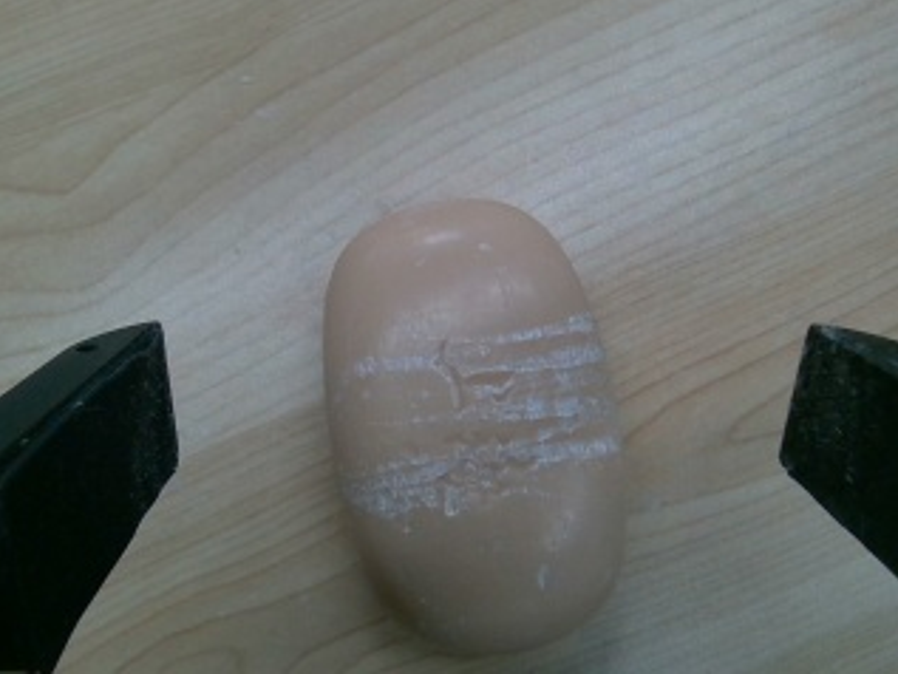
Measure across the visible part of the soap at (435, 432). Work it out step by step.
Physical size ≈ 5.4 cm
Edge pixels: (338, 447), (612, 405)
Size in the image = √((612 - 338)² + (447 - 405)²) = 277 px
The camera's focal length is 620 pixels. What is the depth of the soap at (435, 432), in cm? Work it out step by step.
Depth = focal length × physical size / size in the image = 620 × 5.4 / 277 = 12.1 cm
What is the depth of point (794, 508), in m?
0.14
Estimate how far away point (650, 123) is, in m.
0.15
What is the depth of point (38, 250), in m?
0.15
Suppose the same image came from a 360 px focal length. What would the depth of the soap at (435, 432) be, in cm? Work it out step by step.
Depth = focal length × physical size / size in the image = 360 × 5.4 / 277 = 7.0 cm
